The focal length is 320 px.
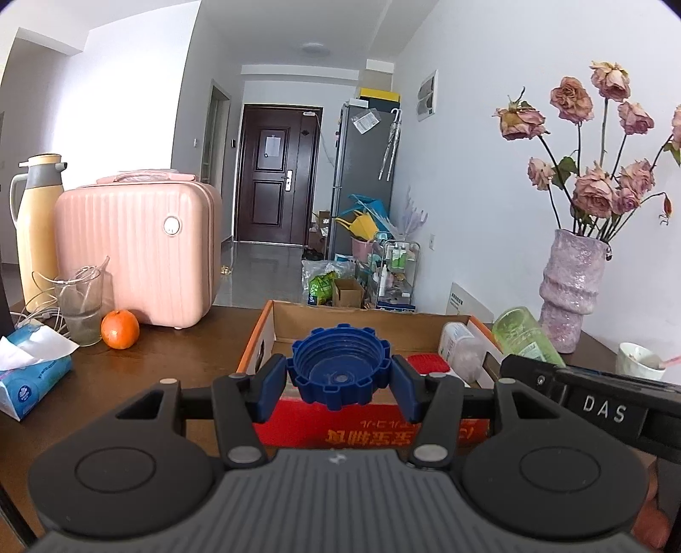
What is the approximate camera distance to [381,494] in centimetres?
4.8

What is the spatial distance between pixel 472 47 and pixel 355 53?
2.454 m

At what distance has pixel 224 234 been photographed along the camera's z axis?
14.005ft

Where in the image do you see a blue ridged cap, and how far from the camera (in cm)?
[339, 366], 15.8 cm

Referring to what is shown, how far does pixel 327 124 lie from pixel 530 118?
4436mm

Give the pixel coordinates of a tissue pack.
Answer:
[30,370]

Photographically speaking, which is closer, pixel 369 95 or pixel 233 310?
pixel 233 310

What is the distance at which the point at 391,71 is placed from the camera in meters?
3.047

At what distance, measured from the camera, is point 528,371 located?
15.2 cm

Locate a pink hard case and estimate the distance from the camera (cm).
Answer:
[136,251], 41.4 cm

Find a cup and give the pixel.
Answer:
(641, 362)

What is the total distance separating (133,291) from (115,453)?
18.73 inches

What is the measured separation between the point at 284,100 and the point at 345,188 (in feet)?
7.329

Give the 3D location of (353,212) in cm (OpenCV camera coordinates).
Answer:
(13.0, -63.5, 277.7)

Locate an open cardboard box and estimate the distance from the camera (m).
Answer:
(375,415), 0.268 m

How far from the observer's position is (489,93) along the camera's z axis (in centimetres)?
116.2

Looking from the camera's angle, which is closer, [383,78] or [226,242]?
[383,78]

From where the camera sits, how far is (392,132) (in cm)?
274.7

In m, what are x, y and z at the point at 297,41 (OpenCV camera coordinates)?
(-0.476, -2.805, 2.891)

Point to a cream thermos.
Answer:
(36, 221)

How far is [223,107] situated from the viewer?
11.188ft

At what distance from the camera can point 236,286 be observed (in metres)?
2.890

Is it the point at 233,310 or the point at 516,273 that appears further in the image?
the point at 516,273
